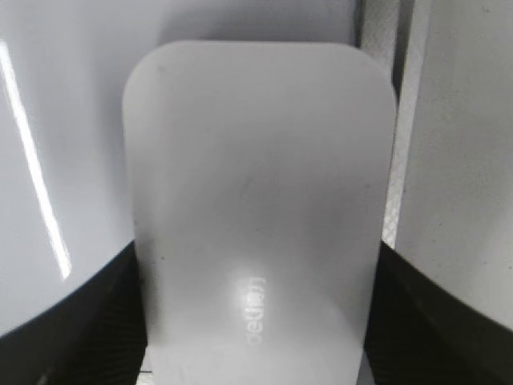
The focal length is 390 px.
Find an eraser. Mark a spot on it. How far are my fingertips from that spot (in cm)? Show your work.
Where the fingertips would meet: pixel (254, 260), depth ≈ 12.1 cm
Eraser: pixel (260, 201), depth ≈ 9.1 cm
Forward = object depth - fingertip depth = 9.1 - 12.1 = -3.0 cm
Right of the fingertips ≈ 0.2 cm
Down from the fingertips ≈ -2.0 cm
Straight-line distance = √(forward² + right² + down²) = √((-3.0)² + 0.2² + (-2.0)²) = 3.6 cm
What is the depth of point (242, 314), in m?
0.101
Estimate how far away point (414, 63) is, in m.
0.119
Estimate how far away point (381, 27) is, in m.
0.111
